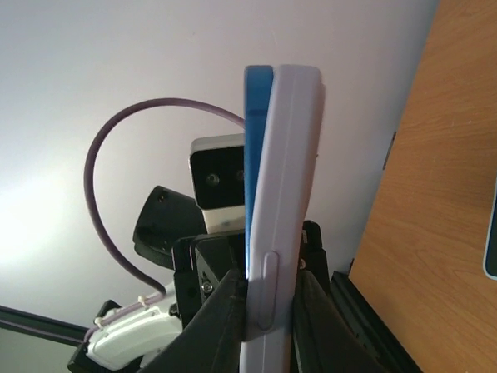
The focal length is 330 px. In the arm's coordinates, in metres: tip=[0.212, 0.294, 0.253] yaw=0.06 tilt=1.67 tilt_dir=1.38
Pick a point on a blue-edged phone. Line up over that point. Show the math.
Blue-edged phone: at (258, 77)
Going straight down, the gripper lands: right of the image
Offset right in the image ≈ 0.053 m, after correcting for the viewing angle (in raw pixels, the point is left of the landing spot)
Offset up in the image ≈ 0.003 m
Image right, in the arm's axes = (cos(yaw), sin(yaw)) = (cos(0.06), sin(0.06)) = (0.998, 0.060)
Image up, in the arm's axes = (-sin(yaw), cos(yaw)) = (-0.060, 0.998)
Move = offset right × image right + offset up × image up = 0.053 × (0.998, 0.060) + 0.003 × (-0.060, 0.998) = (0.053, 0.006) m
Goal = tip + move = (0.212, 0.294) + (0.053, 0.006) = (0.265, 0.300) m
Length of the move = √(0.053² + 0.006²) = 0.053 m
Lined up before the move (within 0.02 m)? 0.053 ≥ 0.02, so no
